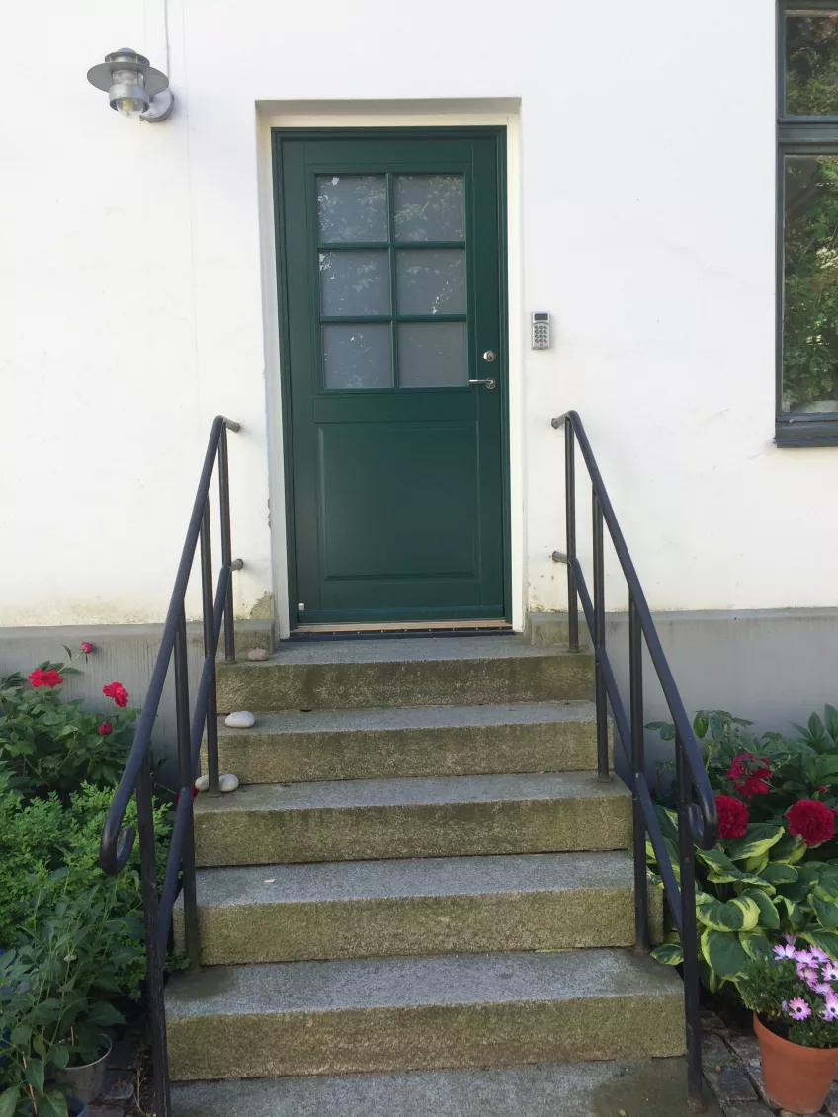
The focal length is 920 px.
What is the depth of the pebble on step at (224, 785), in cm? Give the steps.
Opposite edges: (194, 785), (239, 783)
Actual size ≈ 15.1 cm
Size in pixels = √((239 − 194)² + (785 − 783)²) = 45 px
Depth = focal length × actual size ÷ size in pixels = 920 × 15.1 ÷ 45 = 308.7 cm
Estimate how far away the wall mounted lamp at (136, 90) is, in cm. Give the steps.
Opposite edges: (104, 58), (166, 119)
Actual size ≈ 31.9 cm
Size in pixels = √((166 − 104)² + (119 − 58)²) = 87 px
Depth = focal length × actual size ÷ size in pixels = 920 × 31.9 ÷ 87 = 337.3 cm
